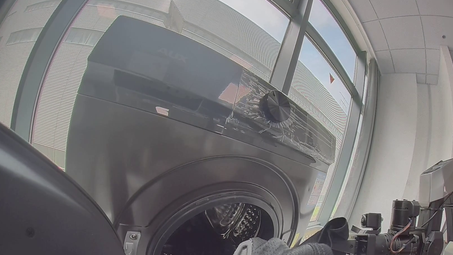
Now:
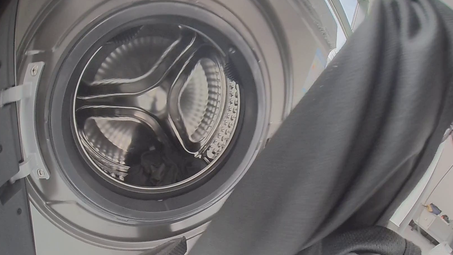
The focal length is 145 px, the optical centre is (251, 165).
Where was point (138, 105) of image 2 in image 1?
hidden
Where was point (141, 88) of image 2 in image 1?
hidden
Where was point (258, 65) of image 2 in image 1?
[273, 208]
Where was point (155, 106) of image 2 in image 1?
hidden
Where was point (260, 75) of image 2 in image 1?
[275, 213]
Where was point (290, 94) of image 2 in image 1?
[296, 212]
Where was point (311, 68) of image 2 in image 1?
[313, 187]
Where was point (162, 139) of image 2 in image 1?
[199, 226]
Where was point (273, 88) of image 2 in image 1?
[283, 213]
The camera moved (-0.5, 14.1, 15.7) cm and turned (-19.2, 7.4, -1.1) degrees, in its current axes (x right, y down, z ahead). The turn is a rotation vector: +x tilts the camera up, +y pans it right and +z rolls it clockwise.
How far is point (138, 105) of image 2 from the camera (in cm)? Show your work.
In image 1: hidden, so can't triangulate
Depth ~ 32.2 cm
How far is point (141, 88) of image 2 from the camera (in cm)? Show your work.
In image 1: hidden, so can't triangulate
Depth ~ 30.2 cm
